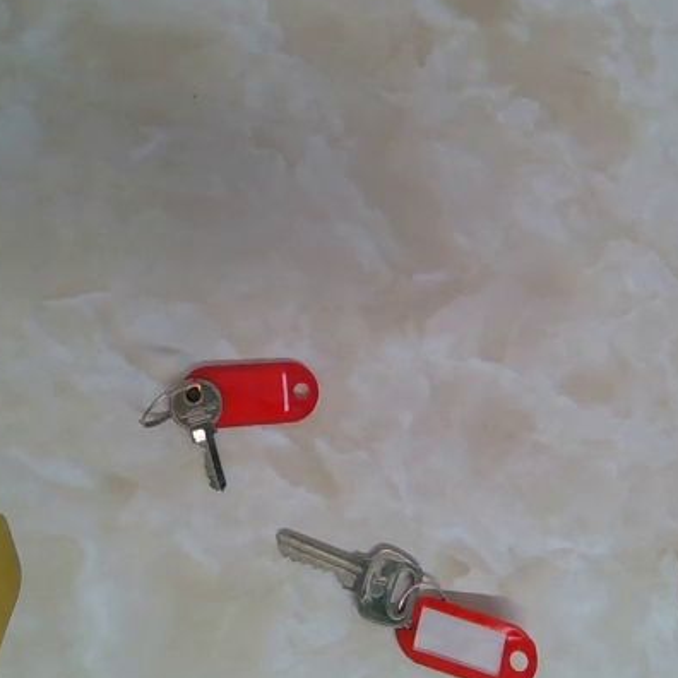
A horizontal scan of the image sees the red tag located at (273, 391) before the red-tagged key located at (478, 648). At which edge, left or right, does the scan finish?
right
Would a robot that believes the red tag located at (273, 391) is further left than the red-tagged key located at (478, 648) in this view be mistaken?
no
